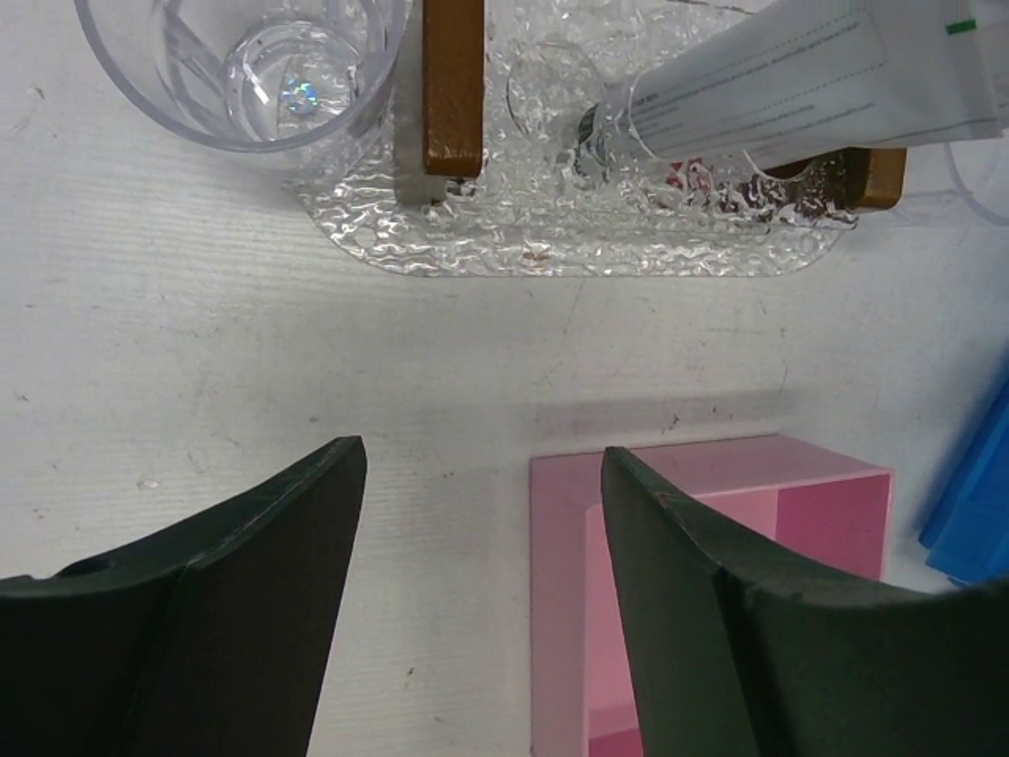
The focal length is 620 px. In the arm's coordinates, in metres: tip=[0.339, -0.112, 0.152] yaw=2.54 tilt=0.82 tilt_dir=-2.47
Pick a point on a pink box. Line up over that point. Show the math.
Pink box: at (817, 500)
Going straight down, the gripper lands at: (403, 391)
Gap right in the picture ≈ 0.206 m
Gap up in the picture ≈ -0.058 m
Picture right, in the arm's axes = (cos(yaw), sin(yaw)) = (cos(2.54), sin(2.54)) = (-0.824, 0.566)
Picture up, in the arm's axes = (-sin(yaw), cos(yaw)) = (-0.566, -0.824)
Move = gap right × picture right + gap up × picture up = 0.206 × (-0.824, 0.566) + (-0.058) × (-0.566, -0.824) = (-0.137, 0.164) m
Goal = tip + move = (0.339, -0.112) + (-0.137, 0.164) = (0.202, 0.052) m
Distance to move = √((-0.137)² + 0.164²) = 0.214 m
Lined up before moving (within 0.02 m)? 0.214 ≥ 0.02, so no
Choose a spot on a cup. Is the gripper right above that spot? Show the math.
Cup: at (278, 85)
Going straight down, the gripper lands at: (403, 391)
Gap right in the picture ≈ -0.049 m
Gap up in the picture ≈ 0.125 m
Picture right, in the arm's axes = (cos(yaw), sin(yaw)) = (cos(2.54), sin(2.54)) = (-0.824, 0.566)
Picture up, in the arm's axes = (-sin(yaw), cos(yaw)) = (-0.566, -0.824)
Move = gap right × picture right + gap up × picture up = -0.049 × (-0.824, 0.566) + 0.125 × (-0.566, -0.824) = (-0.030, -0.131) m
Goal = tip + move = (0.339, -0.112) + (-0.030, -0.131) = (0.309, -0.243) m
Distance to move = √((-0.030)² + (-0.131)²) = 0.134 m
Lined up (within 0.02 m)? 0.134 ≥ 0.02, so no
